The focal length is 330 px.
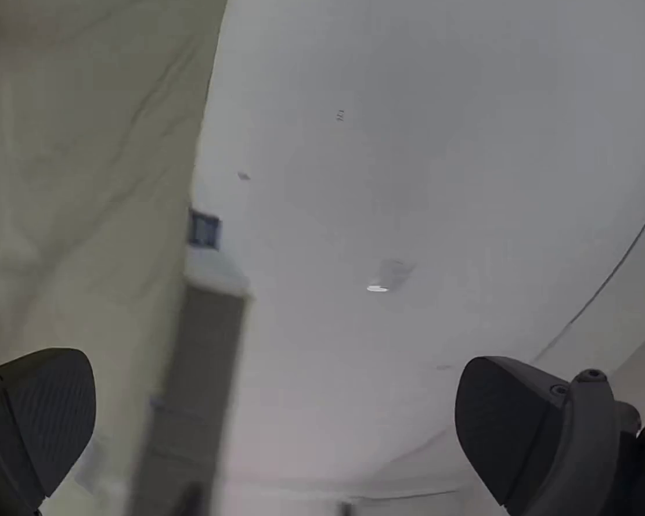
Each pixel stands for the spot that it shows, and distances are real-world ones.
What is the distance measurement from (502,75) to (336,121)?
666 mm

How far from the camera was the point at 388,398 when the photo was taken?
2497 mm

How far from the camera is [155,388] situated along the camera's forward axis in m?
1.02

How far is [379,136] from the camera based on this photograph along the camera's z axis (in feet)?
3.73

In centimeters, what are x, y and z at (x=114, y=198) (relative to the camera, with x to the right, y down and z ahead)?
(-34.6, -9.1, 47.0)

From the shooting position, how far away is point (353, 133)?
1.12 meters

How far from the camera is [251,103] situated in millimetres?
1023

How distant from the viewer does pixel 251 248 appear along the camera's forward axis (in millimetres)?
1449

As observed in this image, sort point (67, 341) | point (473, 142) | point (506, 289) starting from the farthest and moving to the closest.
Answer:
1. point (506, 289)
2. point (473, 142)
3. point (67, 341)

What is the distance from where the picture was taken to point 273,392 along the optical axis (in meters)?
2.36

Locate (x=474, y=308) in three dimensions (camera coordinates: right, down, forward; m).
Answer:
(0.887, 0.316, 1.821)

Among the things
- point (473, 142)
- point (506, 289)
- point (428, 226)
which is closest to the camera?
point (473, 142)

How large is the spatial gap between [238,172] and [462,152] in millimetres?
883

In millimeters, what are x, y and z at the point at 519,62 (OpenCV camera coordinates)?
(771, -680, 951)

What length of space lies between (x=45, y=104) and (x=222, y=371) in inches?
45.43

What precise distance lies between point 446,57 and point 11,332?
1.30m

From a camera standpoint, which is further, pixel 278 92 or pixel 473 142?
pixel 473 142

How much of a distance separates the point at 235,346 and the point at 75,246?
3.344 feet

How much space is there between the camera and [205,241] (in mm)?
1410

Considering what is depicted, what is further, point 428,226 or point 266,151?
point 428,226

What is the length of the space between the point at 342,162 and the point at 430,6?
65.2cm

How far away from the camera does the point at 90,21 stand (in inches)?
8.91
